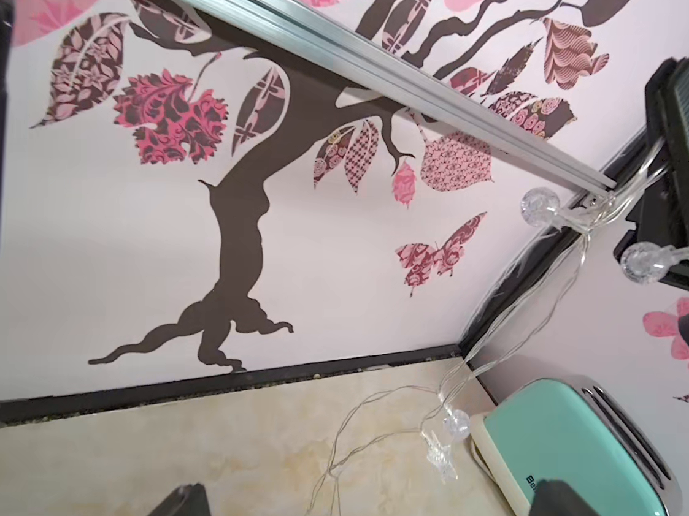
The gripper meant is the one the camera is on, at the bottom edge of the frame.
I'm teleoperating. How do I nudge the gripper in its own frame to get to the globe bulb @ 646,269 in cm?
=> 12.8 centimeters right, then 0.6 centimeters up, then 10.7 centimeters forward
